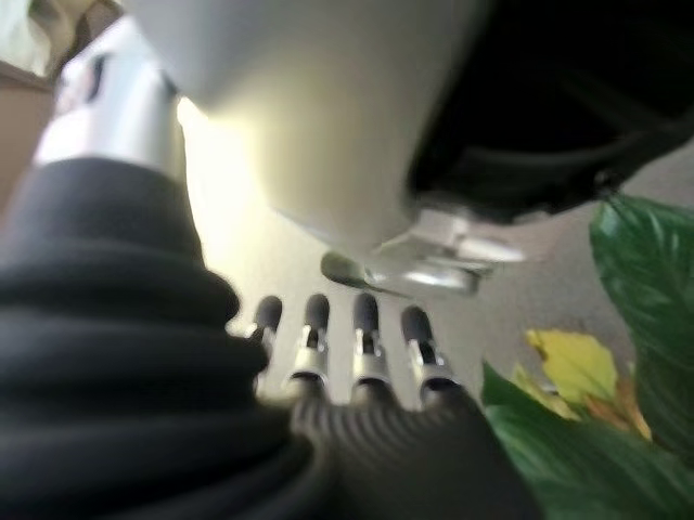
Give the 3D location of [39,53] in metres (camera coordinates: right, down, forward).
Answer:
(-0.353, -0.230, 0.432)

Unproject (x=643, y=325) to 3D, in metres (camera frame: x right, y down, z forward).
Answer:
(0.199, 0.054, 0.218)

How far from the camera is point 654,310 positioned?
0.704ft

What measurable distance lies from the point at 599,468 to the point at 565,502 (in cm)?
2.5

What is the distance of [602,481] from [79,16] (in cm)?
67.0

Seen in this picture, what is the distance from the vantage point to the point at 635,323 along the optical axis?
0.221m

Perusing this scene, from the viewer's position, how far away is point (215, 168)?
62.8 centimetres

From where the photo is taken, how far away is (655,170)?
0.543 m

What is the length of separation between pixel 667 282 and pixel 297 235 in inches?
18.54

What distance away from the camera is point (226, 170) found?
62.8cm

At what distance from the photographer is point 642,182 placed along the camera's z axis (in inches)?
21.29

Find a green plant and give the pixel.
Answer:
(607, 412)

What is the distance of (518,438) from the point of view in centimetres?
18.1

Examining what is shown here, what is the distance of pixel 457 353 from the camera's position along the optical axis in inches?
21.06
